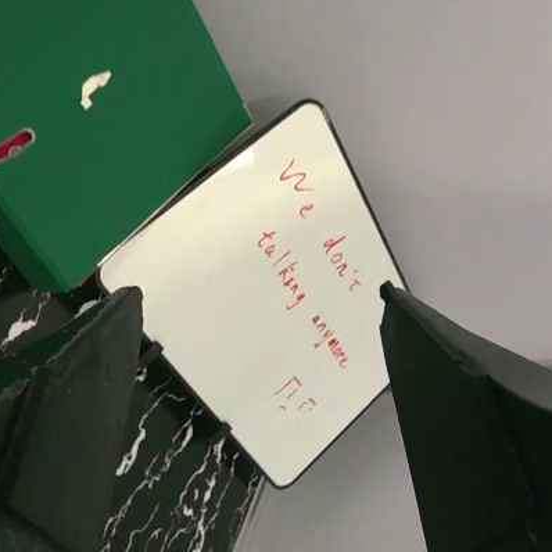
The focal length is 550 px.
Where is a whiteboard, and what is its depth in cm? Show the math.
Location: (261, 273)
Edge pixels: (186, 381), (375, 220)
Apparent size = √((375 − 186)² + (381 − 220)²) = 248 px
Physical size ≈ 29.1 cm
Distance = focal length × physical size ÷ apparent size = 550 × 29.1 ÷ 248 = 64.5 cm
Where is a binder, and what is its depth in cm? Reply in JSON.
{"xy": [24, 24], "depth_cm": 42.1}
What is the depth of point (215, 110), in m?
0.575
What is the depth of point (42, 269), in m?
0.438
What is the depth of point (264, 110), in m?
0.660
